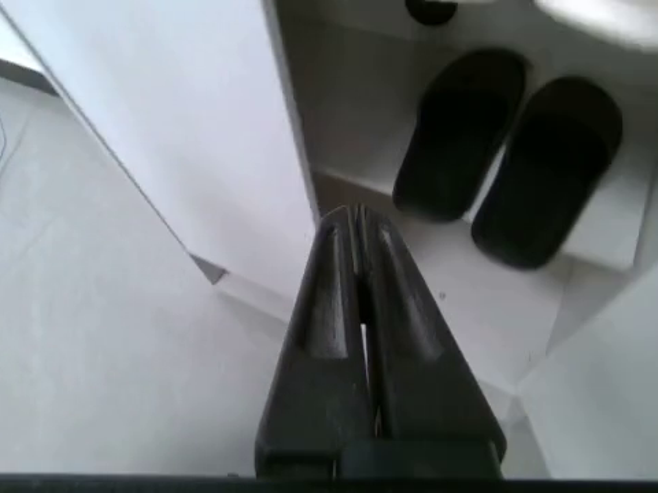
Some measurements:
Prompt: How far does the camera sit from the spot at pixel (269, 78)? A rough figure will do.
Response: 32 centimetres

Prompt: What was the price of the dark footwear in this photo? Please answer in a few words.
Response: The photo cannot tell.

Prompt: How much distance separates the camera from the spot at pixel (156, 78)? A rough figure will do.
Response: 38 centimetres

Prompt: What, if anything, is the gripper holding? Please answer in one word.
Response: Nothing

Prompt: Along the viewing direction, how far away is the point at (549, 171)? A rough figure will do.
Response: 48 centimetres

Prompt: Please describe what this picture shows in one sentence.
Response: A dark gripper points toward an open white cabinet with a pair of black slippers on a shelf, beside a pale floor.

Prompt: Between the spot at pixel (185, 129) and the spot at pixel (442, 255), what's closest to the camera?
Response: the spot at pixel (185, 129)

